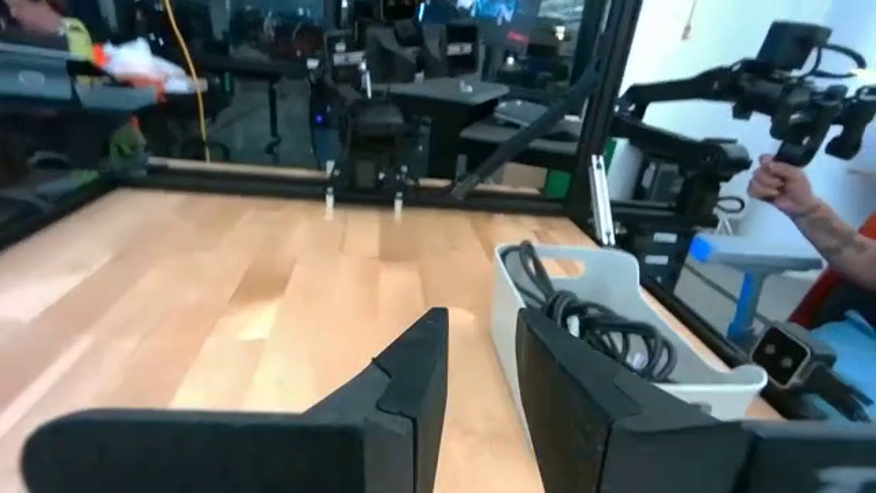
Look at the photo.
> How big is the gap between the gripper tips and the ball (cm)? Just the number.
ball not visible
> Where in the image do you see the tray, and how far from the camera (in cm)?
column 623, row 274, 42.5 cm
